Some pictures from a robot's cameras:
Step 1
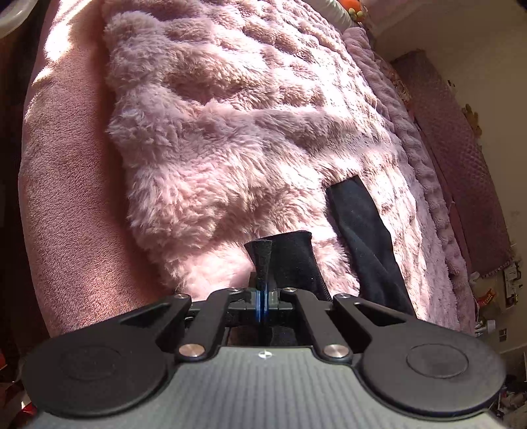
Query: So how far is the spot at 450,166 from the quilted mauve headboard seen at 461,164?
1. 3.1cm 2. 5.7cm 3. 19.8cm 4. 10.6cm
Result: 4
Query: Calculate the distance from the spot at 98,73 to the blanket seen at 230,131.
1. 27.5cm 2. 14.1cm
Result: 2
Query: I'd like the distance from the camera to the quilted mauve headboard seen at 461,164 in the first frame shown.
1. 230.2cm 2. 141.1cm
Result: 2
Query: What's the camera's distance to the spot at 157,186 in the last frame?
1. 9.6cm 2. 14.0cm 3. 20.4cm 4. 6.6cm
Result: 2
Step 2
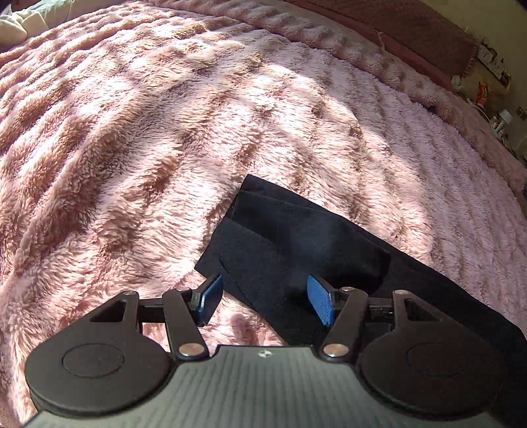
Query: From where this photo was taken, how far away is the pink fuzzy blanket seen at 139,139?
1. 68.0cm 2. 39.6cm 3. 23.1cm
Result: 3
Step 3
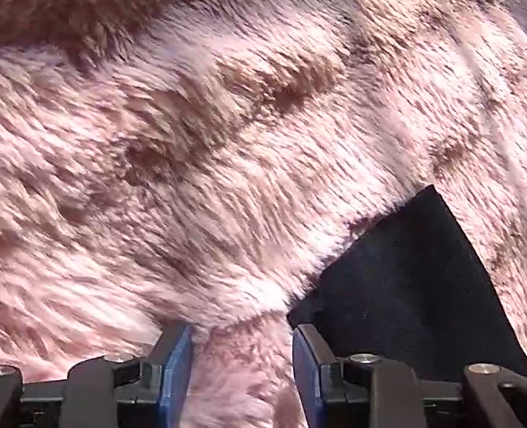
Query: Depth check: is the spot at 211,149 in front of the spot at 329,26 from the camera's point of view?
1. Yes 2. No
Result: 1
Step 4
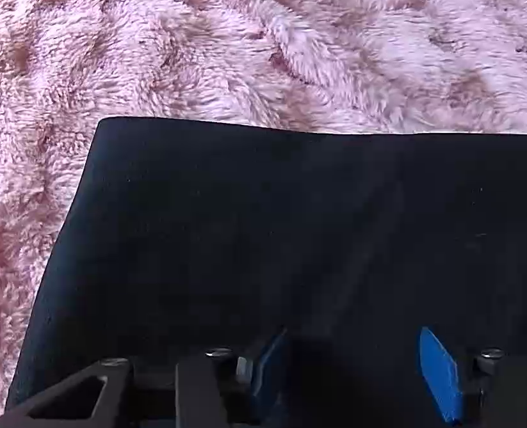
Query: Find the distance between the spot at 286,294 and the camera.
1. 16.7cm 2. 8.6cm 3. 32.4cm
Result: 1
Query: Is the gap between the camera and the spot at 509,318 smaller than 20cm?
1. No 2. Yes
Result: 2
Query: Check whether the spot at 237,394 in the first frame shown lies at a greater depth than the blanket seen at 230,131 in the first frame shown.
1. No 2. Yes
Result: 1
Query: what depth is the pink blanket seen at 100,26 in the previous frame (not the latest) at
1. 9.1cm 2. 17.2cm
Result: 2
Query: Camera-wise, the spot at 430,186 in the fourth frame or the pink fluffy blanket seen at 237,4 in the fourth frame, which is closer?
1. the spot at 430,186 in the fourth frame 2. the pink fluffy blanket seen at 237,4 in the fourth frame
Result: 1
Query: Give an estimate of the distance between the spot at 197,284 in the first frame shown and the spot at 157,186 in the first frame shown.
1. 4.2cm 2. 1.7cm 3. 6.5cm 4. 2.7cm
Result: 3
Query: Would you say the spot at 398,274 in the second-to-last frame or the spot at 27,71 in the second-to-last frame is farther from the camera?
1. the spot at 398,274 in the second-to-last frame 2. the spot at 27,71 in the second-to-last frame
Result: 1
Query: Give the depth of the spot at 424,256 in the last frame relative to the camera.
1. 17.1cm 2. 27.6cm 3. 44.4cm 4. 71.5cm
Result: 1
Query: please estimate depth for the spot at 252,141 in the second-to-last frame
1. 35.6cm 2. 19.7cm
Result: 2
